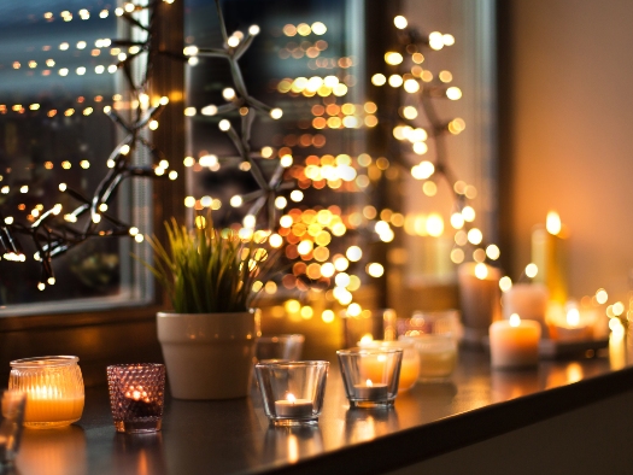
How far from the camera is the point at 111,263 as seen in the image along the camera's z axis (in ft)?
5.73

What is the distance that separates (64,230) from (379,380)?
0.55 m

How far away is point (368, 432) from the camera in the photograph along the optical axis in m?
1.18

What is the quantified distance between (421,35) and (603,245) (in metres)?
0.76

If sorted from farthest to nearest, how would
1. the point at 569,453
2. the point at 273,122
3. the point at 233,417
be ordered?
the point at 273,122 > the point at 569,453 > the point at 233,417

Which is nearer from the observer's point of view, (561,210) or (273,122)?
(273,122)

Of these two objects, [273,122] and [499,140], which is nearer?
[273,122]

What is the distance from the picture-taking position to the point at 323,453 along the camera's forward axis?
104 cm

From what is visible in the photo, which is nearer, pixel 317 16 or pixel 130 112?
pixel 130 112

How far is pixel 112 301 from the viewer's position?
68.2 inches

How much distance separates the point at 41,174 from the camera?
1.61 meters

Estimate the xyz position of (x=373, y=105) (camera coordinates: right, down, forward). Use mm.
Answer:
(132, -308, 2363)

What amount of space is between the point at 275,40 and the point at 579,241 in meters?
1.08

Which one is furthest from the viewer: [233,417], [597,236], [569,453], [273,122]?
[597,236]

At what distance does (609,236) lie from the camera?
2.74 meters

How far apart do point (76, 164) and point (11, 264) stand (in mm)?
219

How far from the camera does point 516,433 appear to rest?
1.49m

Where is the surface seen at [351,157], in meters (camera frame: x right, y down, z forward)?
(0.08, -0.19, 2.37)

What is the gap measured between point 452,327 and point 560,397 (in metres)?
0.57

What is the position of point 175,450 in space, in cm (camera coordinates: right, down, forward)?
(-15, 23, 109)

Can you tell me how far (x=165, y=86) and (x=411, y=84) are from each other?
2.59 ft

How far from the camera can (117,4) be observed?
1.76 metres

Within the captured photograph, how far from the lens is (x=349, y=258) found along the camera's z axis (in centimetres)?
226
